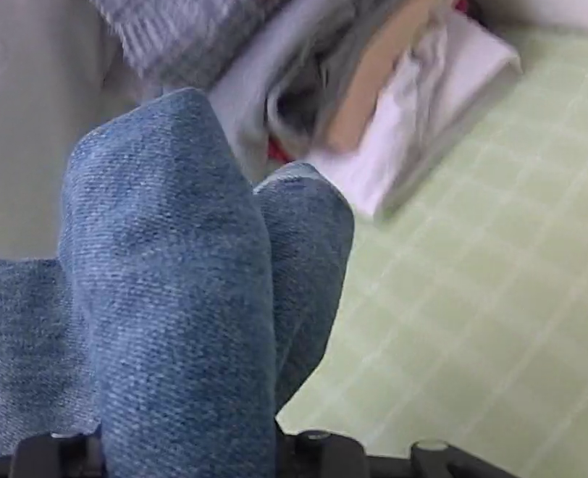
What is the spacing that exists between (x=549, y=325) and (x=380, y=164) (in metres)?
0.206

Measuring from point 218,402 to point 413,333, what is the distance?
0.843 ft

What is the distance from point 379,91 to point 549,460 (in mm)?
325

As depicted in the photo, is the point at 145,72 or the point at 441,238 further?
the point at 145,72

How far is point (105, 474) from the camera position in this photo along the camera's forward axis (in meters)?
0.083

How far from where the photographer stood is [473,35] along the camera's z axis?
45.0 cm

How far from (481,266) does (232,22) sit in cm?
26.6

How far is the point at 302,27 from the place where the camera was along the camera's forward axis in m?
0.402

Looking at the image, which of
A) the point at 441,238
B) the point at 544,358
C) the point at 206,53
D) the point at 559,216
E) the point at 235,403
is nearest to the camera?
the point at 235,403

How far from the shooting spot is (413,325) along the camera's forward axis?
330 millimetres

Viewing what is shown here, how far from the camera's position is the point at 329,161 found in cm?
46.1

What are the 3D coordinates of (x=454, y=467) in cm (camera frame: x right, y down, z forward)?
(2.8, 3.7, 8.2)

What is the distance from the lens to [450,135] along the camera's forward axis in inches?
17.19

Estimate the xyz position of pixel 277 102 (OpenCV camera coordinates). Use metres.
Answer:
(-0.011, -0.115, 0.442)

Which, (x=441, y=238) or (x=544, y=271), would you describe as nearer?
(x=544, y=271)

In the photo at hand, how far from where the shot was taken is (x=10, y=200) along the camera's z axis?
55.9cm

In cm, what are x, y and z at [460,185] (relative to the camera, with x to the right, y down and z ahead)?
(12.7, -4.1, 38.9)

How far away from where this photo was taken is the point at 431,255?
0.362 m

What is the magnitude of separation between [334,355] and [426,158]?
185 millimetres

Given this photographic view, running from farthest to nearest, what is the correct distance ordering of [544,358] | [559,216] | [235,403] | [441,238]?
[441,238]
[559,216]
[544,358]
[235,403]

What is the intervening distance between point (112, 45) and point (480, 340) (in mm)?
513

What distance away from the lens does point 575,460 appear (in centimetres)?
21.3

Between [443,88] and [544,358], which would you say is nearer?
[544,358]
